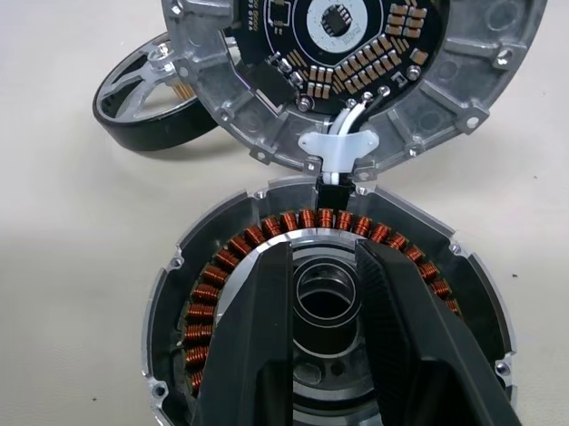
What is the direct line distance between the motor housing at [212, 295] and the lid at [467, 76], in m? I get 0.089 m.
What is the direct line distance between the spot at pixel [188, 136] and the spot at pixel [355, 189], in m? I get 0.078 m.
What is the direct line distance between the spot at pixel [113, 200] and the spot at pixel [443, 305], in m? I get 0.136 m.
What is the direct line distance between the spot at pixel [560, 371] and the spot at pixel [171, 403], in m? I get 0.111 m.
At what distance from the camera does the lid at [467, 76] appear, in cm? The depth is 9.0 cm.
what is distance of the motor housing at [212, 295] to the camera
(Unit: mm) It's about 101 mm away.
